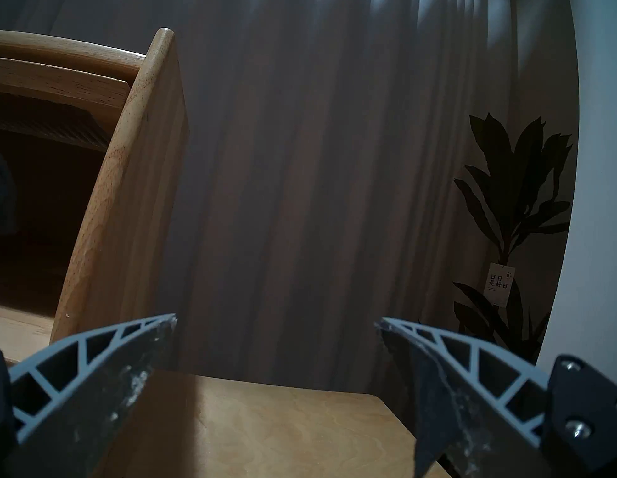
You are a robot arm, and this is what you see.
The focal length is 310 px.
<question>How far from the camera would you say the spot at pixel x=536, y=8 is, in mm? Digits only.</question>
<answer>1298</answer>
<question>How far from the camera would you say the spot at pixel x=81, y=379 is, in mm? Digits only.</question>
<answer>58</answer>
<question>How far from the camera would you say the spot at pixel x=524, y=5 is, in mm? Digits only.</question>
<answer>1367</answer>
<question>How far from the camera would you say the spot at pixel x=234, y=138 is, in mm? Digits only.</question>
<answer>1015</answer>
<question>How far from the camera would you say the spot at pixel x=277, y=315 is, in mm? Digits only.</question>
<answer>1060</answer>
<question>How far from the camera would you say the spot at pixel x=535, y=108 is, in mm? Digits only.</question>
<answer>1308</answer>
